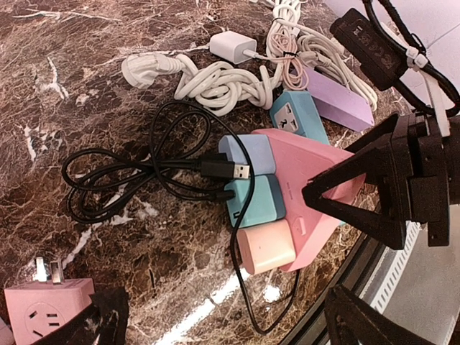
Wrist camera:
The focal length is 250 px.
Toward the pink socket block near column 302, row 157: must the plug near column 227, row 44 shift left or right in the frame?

right

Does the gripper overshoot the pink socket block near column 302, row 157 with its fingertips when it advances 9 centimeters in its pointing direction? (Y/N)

N.

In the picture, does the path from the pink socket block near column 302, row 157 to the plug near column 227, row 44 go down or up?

up

